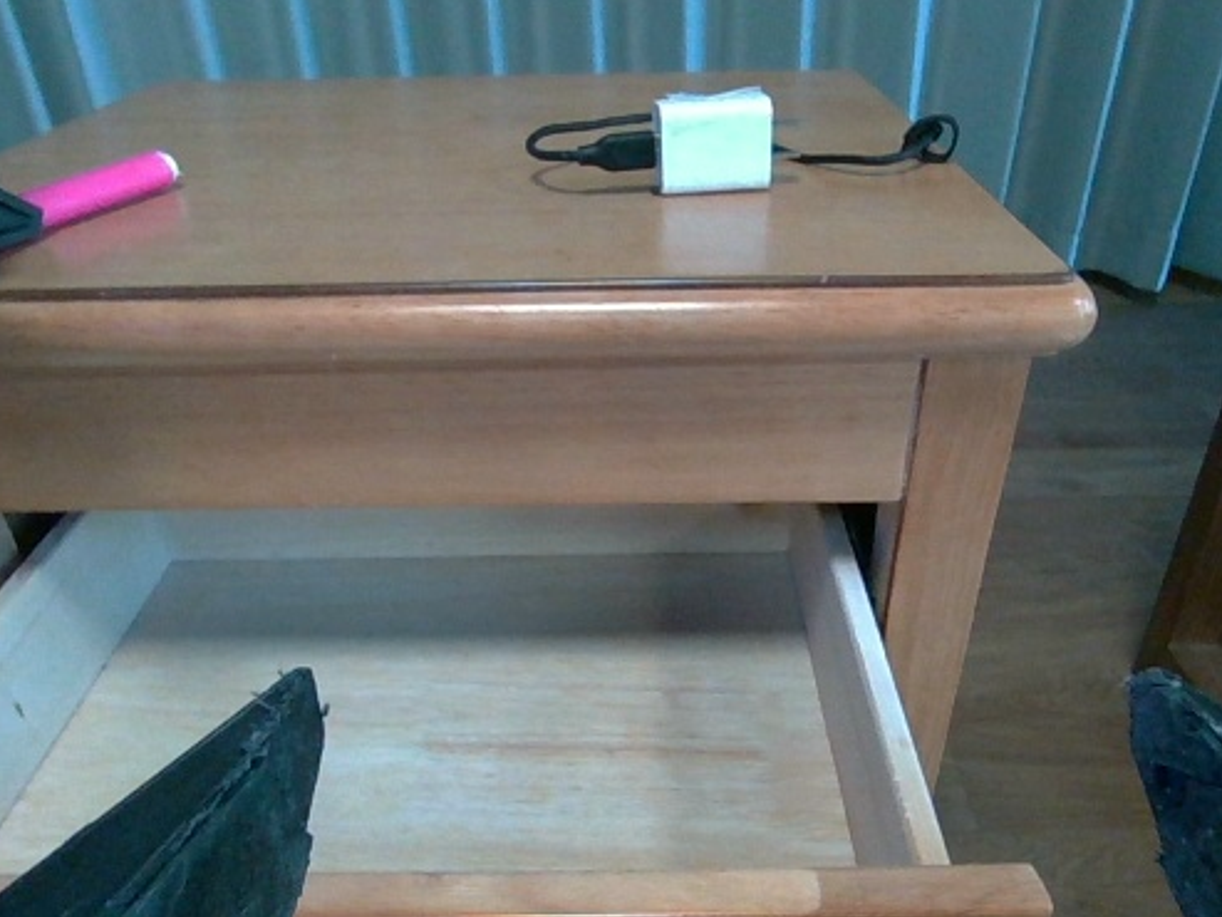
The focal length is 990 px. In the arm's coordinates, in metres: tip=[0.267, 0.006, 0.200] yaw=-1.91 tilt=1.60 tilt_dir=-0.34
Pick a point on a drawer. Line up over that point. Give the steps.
Drawer: pixel (457, 890)
Where the gripper would land: below the picture
Gap right in the picture ≈ -0.054 m
Gap up in the picture ≈ 0.085 m
Picture right, in the arm's axes = (cos(yaw), sin(yaw)) = (cos(-1.91), sin(-1.91)) = (-0.333, -0.943)
Picture up, in the arm's axes = (-sin(yaw), cos(yaw)) = (0.943, -0.333)
Move = gap right * picture right + gap up * picture up = -0.054 * (-0.333, -0.943) + 0.085 * (0.943, -0.333) = (0.098, 0.023) m
New position = tip + move = (0.267, 0.006) + (0.098, 0.023) = (0.365, 0.029) m
Length of the move = sqrt(0.098^2 + 0.023^2) = 0.101 m
Lined up before moving (within 0.02 m)? 0.101 >= 0.02, so no
